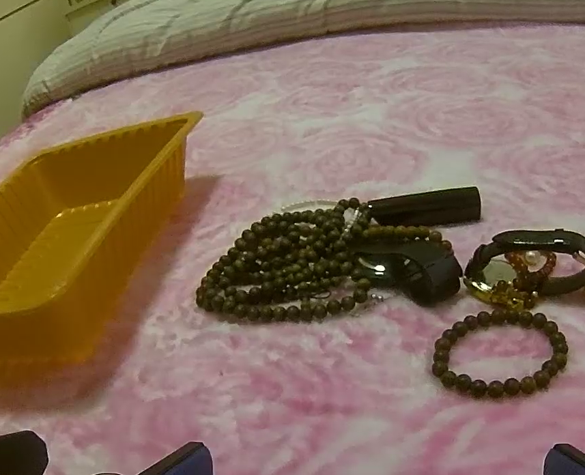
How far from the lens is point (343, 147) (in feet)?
1.53

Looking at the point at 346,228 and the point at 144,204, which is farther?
the point at 144,204

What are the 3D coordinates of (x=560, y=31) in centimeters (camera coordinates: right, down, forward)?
(38.7, -33.5, 65.6)

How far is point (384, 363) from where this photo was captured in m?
0.24

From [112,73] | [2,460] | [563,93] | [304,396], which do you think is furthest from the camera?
[112,73]

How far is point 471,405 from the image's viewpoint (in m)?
0.20

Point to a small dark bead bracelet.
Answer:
(499, 355)

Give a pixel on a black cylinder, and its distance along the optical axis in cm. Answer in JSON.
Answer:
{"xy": [423, 205], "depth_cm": 33.6}

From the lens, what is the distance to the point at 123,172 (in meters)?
0.46

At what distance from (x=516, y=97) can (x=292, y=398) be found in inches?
16.20

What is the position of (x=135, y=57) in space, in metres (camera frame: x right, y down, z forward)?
(-0.293, -0.333, 0.862)

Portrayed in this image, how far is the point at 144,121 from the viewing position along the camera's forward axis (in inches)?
26.34

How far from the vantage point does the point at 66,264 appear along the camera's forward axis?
0.41 meters

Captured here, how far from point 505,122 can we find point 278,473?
385 mm

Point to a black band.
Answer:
[536,262]

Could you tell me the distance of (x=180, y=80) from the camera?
0.78 meters

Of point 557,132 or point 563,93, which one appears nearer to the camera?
point 557,132

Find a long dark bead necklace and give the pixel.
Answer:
(283, 269)

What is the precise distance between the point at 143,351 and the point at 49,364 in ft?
0.24

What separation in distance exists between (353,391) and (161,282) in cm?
17.8

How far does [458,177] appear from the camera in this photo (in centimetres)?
38.5
